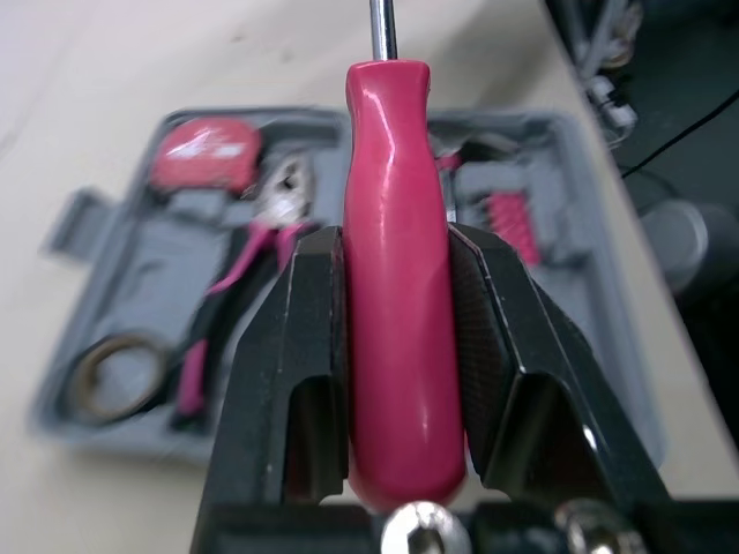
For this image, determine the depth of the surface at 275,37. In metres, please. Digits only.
0.362
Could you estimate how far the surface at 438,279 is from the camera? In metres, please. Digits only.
0.080
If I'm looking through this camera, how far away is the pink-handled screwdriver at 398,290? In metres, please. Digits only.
0.077
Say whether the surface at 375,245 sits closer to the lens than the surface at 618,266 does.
yes
